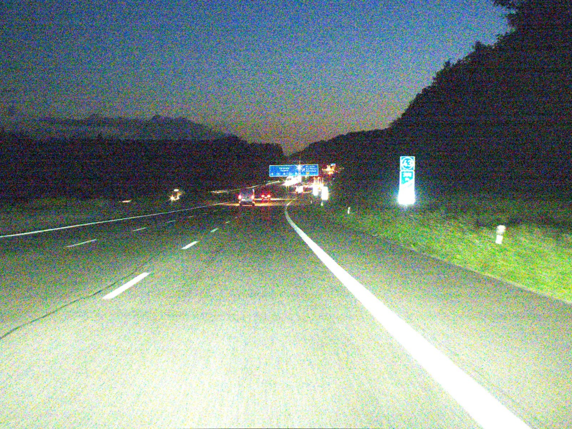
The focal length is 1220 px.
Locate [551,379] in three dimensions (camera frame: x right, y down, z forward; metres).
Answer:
(2.30, 1.42, 10.67)

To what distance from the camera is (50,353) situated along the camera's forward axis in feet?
39.6

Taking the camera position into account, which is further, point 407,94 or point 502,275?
point 407,94

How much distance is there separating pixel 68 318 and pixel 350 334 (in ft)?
12.5

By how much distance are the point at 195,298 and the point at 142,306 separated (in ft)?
6.31

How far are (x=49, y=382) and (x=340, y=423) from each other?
2.87m

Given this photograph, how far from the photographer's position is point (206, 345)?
42.1 feet

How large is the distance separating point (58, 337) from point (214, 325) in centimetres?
214

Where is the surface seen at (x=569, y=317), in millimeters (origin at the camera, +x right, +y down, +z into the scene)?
(3812, 1371, 16522)

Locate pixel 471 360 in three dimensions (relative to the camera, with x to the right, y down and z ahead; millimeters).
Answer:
(1795, 1404, 11876)

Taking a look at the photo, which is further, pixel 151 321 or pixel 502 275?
pixel 502 275

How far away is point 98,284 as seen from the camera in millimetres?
21815

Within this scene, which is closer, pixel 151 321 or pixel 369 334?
pixel 369 334

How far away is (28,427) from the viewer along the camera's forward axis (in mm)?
8253

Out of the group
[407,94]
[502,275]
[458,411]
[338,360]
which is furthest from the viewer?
[407,94]

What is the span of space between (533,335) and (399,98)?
43707 millimetres

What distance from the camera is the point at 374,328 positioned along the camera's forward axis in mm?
14745

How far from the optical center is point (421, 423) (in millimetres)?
8517

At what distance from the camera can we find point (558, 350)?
12688 millimetres

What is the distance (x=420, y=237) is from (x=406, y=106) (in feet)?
54.6

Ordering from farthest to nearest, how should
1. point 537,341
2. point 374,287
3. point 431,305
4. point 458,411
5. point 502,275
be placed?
point 502,275, point 374,287, point 431,305, point 537,341, point 458,411

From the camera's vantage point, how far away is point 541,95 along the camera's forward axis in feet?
233

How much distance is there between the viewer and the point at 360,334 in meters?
14.1
